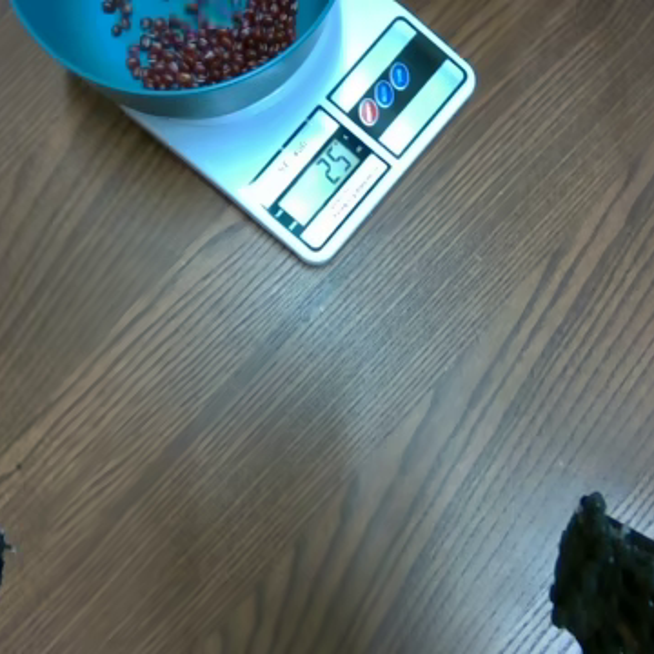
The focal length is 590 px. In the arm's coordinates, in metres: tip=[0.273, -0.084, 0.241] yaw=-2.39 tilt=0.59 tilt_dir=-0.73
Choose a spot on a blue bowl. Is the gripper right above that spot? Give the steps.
Blue bowl: pixel (231, 97)
Spot straight below the gripper: (309, 443)
Gap right in the picture ≈ -0.036 m
Gap up in the picture ≈ 0.168 m
Picture right, in the arm's axes = (cos(yaw), sin(yaw)) = (cos(-2.39), sin(-2.39)) = (-0.731, -0.683)
Picture up, in the arm's axes = (-sin(yaw), cos(yaw)) = (0.683, -0.731)
Move = gap right * picture right + gap up * picture up = -0.036 * (-0.731, -0.683) + 0.168 * (0.683, -0.731) = (0.141, -0.098) m
Goal = tip + move = (0.273, -0.084) + (0.141, -0.098) = (0.414, -0.182) m
Length of the move = sqrt(0.141^2 + (-0.098)^2) = 0.172 m
Lined up (within 0.02 m)? 0.172 >= 0.02, so no
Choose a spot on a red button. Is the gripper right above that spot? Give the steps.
Red button: pixel (367, 109)
Spot straight below the gripper: (309, 443)
Gap right in the picture ≈ 0.034 m
Gap up in the picture ≈ 0.193 m
Picture right, in the arm's axes = (cos(yaw), sin(yaw)) = (cos(-2.39), sin(-2.39)) = (-0.731, -0.683)
Picture up, in the arm's axes = (-sin(yaw), cos(yaw)) = (0.683, -0.731)
Move = gap right * picture right + gap up * picture up = 0.034 * (-0.731, -0.683) + 0.193 * (0.683, -0.731) = (0.107, -0.164) m
Goal = tip + move = (0.273, -0.084) + (0.107, -0.164) = (0.380, -0.248) m
Length of the move = sqrt(0.107^2 + (-0.164)^2) = 0.196 m
Lined up (within 0.02 m)? 0.196 >= 0.02, so no
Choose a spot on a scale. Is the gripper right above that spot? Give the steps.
Scale: pixel (307, 155)
Spot straight below the gripper: (309, 443)
Gap right in the picture ≈ -0.001 m
Gap up in the picture ≈ 0.165 m
Picture right, in the arm's axes = (cos(yaw), sin(yaw)) = (cos(-2.39), sin(-2.39)) = (-0.731, -0.683)
Picture up, in the arm's axes = (-sin(yaw), cos(yaw)) = (0.683, -0.731)
Move = gap right * picture right + gap up * picture up = -0.001 * (-0.731, -0.683) + 0.165 * (0.683, -0.731) = (0.113, -0.120) m
Goal = tip + move = (0.273, -0.084) + (0.113, -0.120) = (0.386, -0.204) m
Length of the move = sqrt(0.113^2 + (-0.120)^2) = 0.165 m
Lined up (within 0.02 m)? 0.165 >= 0.02, so no
